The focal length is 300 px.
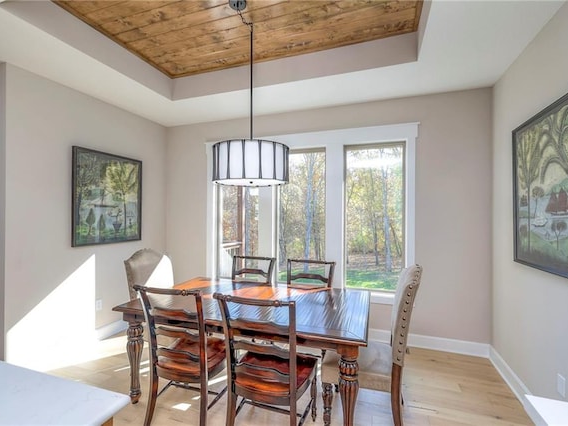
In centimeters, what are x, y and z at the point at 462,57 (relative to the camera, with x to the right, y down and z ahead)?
(139, -121, 233)

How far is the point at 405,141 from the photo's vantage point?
10.4ft

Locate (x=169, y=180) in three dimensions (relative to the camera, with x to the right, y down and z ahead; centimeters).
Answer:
(-157, -45, 416)

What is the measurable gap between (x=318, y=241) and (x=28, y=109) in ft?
9.93

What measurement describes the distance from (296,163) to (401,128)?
123cm

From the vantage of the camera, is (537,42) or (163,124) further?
(163,124)

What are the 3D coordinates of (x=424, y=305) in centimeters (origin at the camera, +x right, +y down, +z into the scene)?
(143, 94, 306)

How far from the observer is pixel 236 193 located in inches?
156

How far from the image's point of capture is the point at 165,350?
6.17ft

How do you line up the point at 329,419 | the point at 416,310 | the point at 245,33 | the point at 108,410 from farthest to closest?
the point at 416,310, the point at 245,33, the point at 329,419, the point at 108,410

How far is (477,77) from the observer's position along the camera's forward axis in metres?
2.67

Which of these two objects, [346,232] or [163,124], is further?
[163,124]

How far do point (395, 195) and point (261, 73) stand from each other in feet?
6.18

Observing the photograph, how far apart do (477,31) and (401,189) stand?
1579 millimetres

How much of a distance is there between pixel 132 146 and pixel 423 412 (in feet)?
12.7

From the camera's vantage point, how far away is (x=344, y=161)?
340 cm

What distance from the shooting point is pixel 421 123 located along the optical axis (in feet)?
10.1

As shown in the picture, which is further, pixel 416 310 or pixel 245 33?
pixel 416 310

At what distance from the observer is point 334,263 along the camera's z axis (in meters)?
2.72

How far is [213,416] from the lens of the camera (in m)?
2.05

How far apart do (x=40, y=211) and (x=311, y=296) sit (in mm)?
2509

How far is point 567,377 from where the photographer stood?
1697 mm

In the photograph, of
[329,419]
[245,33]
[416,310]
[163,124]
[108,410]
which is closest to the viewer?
[108,410]
